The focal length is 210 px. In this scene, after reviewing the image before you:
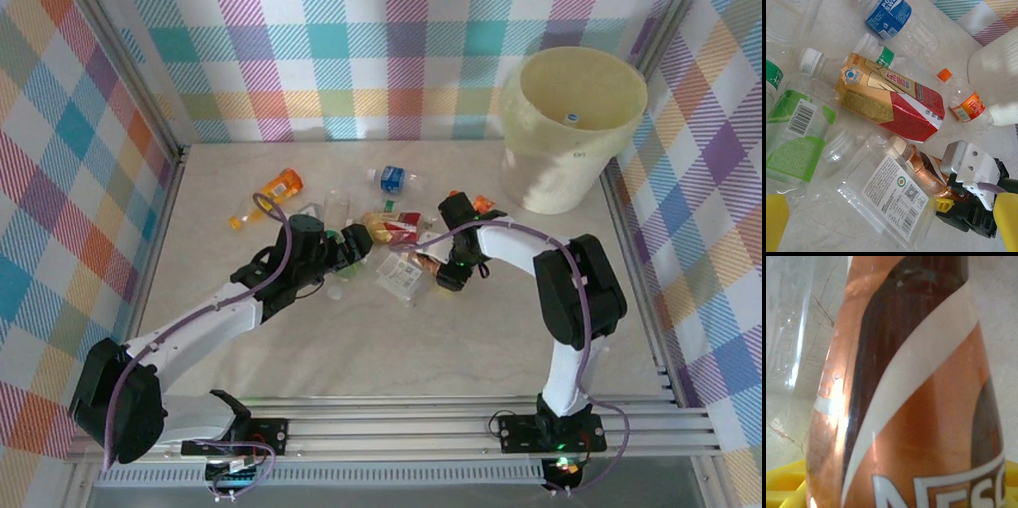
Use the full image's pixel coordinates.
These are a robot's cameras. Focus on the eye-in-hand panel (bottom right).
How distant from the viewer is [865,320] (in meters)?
0.068

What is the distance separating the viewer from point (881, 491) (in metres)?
0.051

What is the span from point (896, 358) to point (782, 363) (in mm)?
51

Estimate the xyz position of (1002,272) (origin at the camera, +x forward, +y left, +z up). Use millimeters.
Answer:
(85, -46, 46)

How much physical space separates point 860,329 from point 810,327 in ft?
0.086

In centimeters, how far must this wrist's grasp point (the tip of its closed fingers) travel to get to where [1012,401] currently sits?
6.3

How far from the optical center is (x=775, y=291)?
7.8 cm

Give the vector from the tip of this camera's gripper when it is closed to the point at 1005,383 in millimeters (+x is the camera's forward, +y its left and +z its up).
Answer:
(5, -52, 35)

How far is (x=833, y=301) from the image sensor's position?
0.081 metres

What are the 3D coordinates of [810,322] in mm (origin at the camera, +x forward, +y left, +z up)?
(82, 32, 24)

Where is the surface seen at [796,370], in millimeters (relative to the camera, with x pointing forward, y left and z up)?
(85, 39, 5)

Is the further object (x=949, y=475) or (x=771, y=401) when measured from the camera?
(x=771, y=401)

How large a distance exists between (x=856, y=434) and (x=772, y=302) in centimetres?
6.1

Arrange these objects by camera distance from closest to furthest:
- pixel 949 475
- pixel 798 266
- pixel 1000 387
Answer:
1. pixel 949 475
2. pixel 798 266
3. pixel 1000 387

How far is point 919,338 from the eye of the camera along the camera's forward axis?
66 millimetres

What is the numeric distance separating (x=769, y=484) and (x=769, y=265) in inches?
2.97

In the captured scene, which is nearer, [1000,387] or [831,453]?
[831,453]

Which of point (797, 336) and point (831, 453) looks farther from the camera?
point (797, 336)

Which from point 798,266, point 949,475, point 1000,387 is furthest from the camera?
point 1000,387

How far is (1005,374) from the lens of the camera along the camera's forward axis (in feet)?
0.316

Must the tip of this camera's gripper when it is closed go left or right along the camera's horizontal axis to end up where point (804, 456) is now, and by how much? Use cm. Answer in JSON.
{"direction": "left", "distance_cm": 4.3}

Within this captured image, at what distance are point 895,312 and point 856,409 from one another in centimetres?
3.4

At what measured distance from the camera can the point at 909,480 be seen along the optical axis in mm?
52

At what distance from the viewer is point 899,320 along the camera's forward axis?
66 mm

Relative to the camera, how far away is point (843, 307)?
0.255 ft

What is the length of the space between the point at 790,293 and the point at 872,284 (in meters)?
0.033
